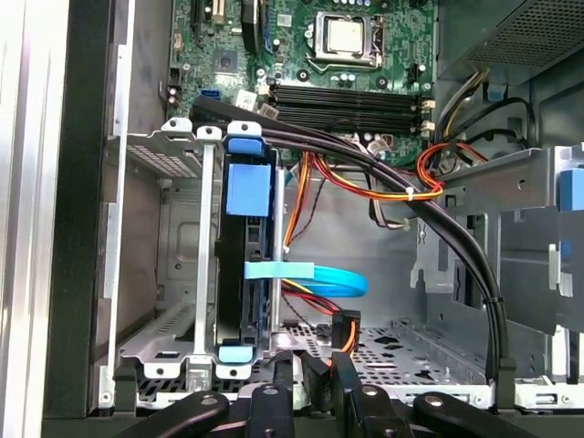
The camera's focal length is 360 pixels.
How far away does the spot at pixel [240, 307] sit from the point where this was shot (centimetres)?

About 18.6 cm

what depth is the disk at [247, 196] at
In centimetres, please.

About 18.3 cm

Give an estimate of the distance between the spot at pixel [558, 155] and the spot at pixel [290, 197]. In centimetres, please.

About 20.6 cm

Taking depth into account, what's the distance between the spot at pixel [96, 268] and the disk at [247, 196] (centimetres)?

About 7.7 cm

Work out how far the spot at pixel [23, 309] is from the camera's viewpoint. In centimetres, please.

About 32.0 cm

What depth does the camera see the spot at pixel [227, 290] at (centimetres)?

About 18.6 cm

I'd like the distance from the camera to the spot at pixel [96, 268]. In centimetres, please.

About 16.1 cm

